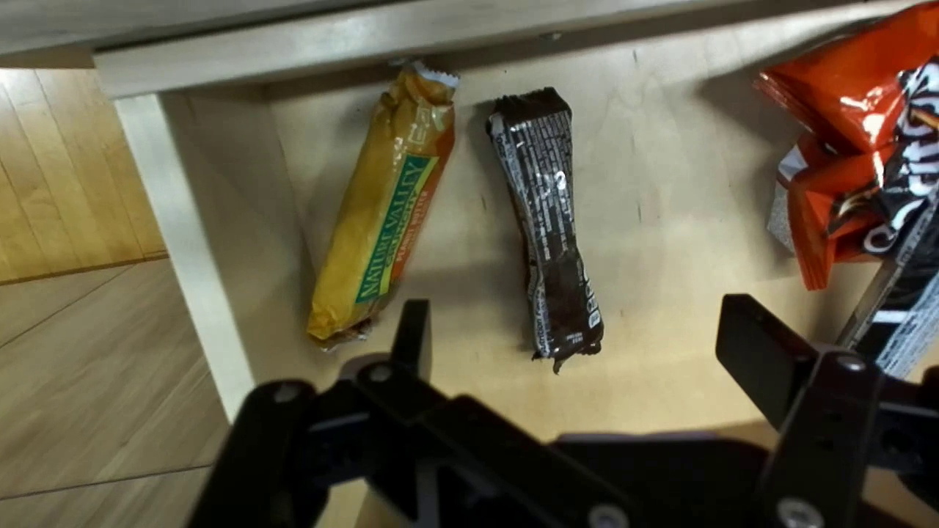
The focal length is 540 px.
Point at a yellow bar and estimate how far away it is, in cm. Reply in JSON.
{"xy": [386, 212], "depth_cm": 21.2}
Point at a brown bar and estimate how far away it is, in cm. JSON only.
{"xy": [551, 235], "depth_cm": 20.0}
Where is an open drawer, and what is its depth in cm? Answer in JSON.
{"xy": [235, 219], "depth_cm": 18.3}
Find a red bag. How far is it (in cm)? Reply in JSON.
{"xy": [855, 92], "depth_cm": 19.4}
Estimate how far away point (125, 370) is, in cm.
50.8
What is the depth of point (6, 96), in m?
0.879
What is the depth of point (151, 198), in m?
0.156
